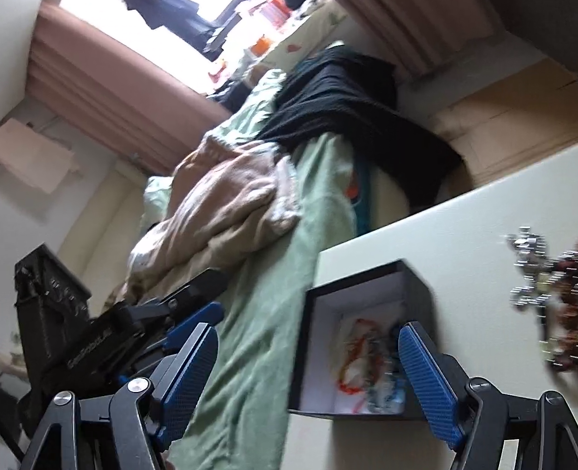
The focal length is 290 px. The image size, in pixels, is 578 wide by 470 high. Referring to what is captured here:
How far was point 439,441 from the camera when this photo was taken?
143 mm

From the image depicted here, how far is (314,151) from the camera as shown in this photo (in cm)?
57.3

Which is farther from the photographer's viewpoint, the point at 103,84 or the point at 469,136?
the point at 103,84

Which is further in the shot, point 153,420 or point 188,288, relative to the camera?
point 188,288

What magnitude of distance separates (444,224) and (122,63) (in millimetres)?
1997

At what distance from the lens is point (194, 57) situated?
1.98 m

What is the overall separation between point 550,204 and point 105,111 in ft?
7.78

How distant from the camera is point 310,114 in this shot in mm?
639

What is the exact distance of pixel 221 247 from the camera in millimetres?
499

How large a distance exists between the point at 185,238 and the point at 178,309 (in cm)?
47.6

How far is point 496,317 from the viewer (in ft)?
0.54

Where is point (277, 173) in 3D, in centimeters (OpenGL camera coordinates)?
(-2.5, 12.6, -57.6)

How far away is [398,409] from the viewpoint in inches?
6.90

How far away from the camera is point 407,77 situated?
4.102ft

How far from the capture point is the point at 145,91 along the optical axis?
5.117 ft

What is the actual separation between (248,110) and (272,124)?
49.6cm

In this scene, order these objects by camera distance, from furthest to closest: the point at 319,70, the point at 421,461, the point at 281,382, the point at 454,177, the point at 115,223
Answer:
the point at 115,223, the point at 319,70, the point at 454,177, the point at 281,382, the point at 421,461

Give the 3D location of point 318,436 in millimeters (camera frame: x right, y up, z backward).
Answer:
(25, -186, -218)

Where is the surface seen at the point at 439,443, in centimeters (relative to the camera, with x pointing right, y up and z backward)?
(10.4, -14.5, -14.2)

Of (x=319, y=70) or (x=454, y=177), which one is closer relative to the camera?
(x=454, y=177)

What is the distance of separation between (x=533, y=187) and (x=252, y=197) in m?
0.43

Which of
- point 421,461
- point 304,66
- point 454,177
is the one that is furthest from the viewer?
point 304,66

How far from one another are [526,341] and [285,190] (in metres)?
0.46
